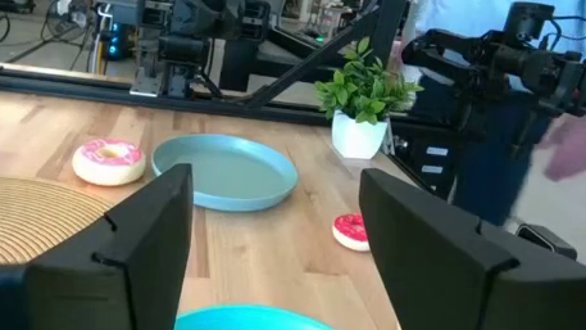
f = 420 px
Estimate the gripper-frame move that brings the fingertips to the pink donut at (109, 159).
5.9 in left, 5.3 in down and 11.3 in forward
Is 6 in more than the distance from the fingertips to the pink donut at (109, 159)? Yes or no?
no
